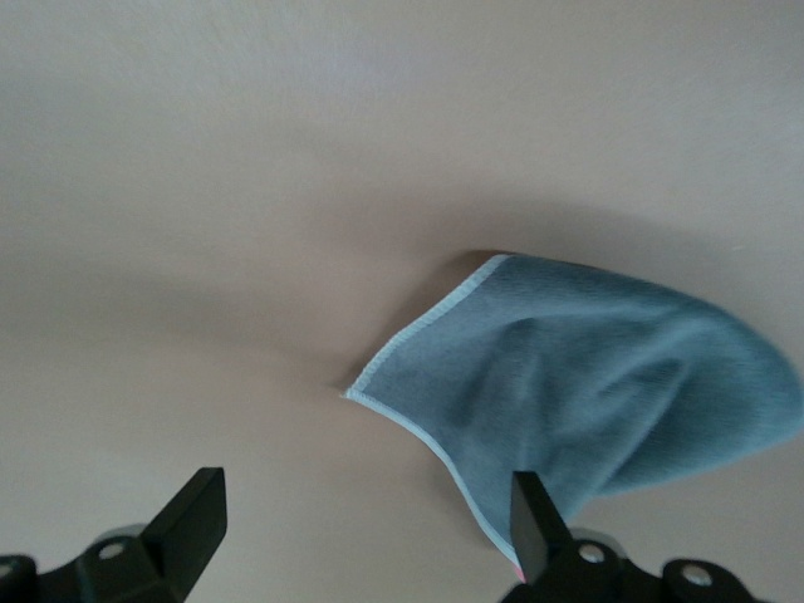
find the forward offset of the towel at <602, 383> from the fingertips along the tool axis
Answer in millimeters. 107
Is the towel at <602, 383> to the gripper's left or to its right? right
